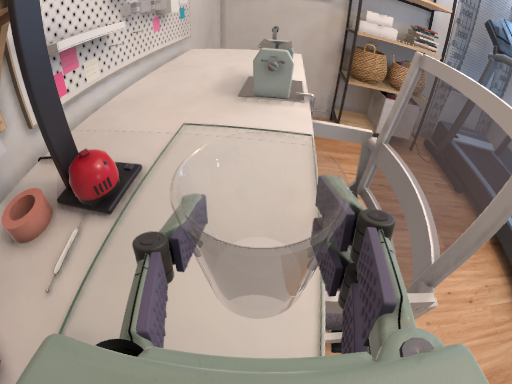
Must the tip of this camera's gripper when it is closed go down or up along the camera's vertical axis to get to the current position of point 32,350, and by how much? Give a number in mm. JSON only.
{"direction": "down", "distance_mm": 172}

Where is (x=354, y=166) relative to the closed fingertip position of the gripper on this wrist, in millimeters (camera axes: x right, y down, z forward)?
(709, -201, 1601)

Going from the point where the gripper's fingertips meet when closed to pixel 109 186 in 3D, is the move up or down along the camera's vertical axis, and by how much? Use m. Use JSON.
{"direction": "up", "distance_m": 0.025}

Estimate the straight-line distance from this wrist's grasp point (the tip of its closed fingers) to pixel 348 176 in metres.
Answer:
1.64

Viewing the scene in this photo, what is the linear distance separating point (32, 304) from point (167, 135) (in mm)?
416

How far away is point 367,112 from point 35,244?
7.943 feet

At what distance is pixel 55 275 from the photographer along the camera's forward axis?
255mm

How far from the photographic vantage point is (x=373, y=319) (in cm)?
5.3

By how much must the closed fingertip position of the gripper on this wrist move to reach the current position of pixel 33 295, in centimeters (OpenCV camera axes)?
(-30.0, 12.2, 9.7)

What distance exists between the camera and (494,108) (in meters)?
0.27

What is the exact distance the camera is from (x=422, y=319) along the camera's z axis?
891mm

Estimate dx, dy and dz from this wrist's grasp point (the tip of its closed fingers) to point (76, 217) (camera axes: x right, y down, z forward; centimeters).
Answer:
(-28.9, 2.4, 20.4)

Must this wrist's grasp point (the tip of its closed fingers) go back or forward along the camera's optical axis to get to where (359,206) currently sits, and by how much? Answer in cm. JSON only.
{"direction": "back", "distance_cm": 3.2}

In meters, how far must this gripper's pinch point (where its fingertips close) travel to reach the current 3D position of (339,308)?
0.27

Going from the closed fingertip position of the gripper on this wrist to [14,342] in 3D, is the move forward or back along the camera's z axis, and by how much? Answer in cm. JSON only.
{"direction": "forward", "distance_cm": 4.2}

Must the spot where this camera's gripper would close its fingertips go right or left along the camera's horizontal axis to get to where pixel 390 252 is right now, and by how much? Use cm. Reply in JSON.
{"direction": "right", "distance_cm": 4.2}

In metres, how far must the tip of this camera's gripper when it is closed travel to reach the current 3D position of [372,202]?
0.67

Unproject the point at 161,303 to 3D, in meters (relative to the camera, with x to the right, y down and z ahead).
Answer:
(-0.032, 0.038, 0.076)

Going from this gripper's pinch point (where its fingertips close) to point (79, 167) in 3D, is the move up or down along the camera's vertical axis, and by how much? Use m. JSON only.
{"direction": "up", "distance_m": 0.052}

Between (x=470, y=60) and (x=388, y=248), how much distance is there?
285.1 centimetres
